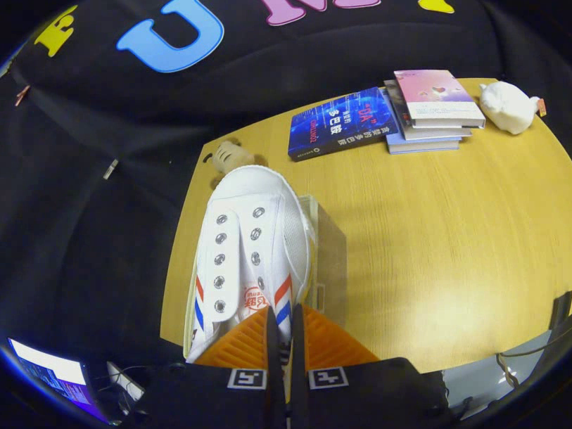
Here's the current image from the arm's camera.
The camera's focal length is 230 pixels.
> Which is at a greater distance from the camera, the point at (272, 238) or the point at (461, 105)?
the point at (461, 105)
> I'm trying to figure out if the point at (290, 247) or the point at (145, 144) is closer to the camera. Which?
the point at (290, 247)
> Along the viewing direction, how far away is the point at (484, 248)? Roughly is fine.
0.27 m
